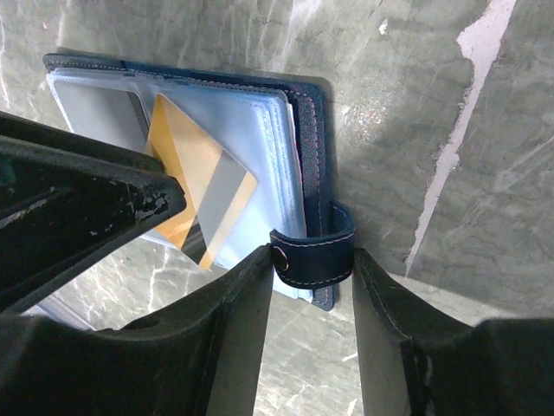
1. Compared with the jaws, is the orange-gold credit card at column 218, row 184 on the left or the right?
left
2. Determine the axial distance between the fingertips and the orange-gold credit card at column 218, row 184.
about 2.9 centimeters
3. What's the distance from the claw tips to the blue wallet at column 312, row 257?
about 1.3 centimeters
